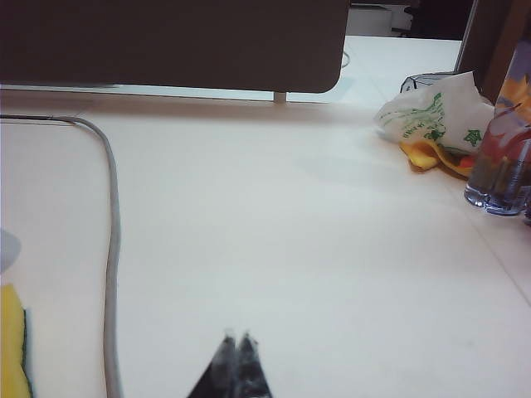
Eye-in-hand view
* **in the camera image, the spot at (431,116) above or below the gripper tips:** above
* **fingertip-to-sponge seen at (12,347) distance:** 0.189 meters
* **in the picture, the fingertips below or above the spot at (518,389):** above
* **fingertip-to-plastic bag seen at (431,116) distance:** 0.442 meters
